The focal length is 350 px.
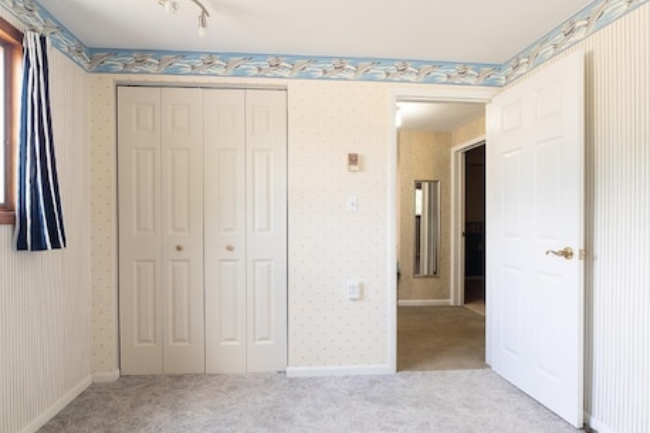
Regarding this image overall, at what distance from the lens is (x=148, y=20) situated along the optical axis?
2051 mm

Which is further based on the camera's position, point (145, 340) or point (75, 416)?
point (145, 340)

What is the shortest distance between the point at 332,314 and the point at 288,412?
0.77 m

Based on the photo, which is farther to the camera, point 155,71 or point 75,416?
point 155,71

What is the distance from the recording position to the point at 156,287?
2495 mm

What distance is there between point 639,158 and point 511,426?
61.2 inches

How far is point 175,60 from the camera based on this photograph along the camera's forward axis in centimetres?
246

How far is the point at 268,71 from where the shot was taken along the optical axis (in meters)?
2.56

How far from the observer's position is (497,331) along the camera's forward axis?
8.88 ft

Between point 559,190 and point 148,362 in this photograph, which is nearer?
point 559,190

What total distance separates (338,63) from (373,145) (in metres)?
0.67

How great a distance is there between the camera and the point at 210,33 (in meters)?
2.23

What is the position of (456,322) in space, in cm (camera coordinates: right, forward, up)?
(148, 407, -122)

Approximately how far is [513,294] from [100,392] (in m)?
2.91

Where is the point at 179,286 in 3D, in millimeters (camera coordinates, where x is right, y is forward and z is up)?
(-1095, 2515, -518)

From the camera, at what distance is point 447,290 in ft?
16.4

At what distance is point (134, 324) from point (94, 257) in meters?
0.57

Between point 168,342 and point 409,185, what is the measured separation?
3665mm

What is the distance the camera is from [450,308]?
15.6ft

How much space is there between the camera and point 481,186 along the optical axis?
6574 millimetres

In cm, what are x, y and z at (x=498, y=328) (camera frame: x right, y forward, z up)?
(129, 269, -84)
